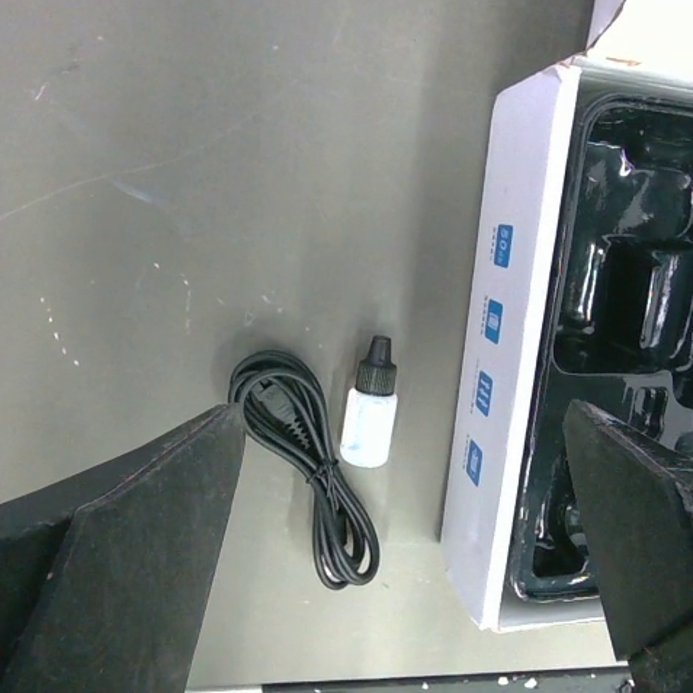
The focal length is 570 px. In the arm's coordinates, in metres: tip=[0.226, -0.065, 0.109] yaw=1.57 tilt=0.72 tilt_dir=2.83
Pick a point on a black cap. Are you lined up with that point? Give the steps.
Black cap: pixel (377, 377)
Spot straight below the gripper: (345, 348)
Offset right in the picture ≈ 0.010 m
Offset up in the picture ≈ -0.010 m
Picture right, in the arm's axes = (cos(yaw), sin(yaw)) = (cos(1.57), sin(1.57)) = (0.001, 1.000)
Picture up, in the arm's axes = (-sin(yaw), cos(yaw)) = (-1.000, 0.001)
Move = offset right · picture right + offset up · picture up = 0.010 · (0.001, 1.000) + (-0.010) · (-1.000, 0.001) = (0.010, 0.010) m
New position = tip + move = (0.226, -0.065) + (0.010, 0.010) = (0.236, -0.055) m
Length of the move = √(0.010² + 0.010²) = 0.014 m
Lined up (within 0.02 m)? 0.014 < 0.02, so yes
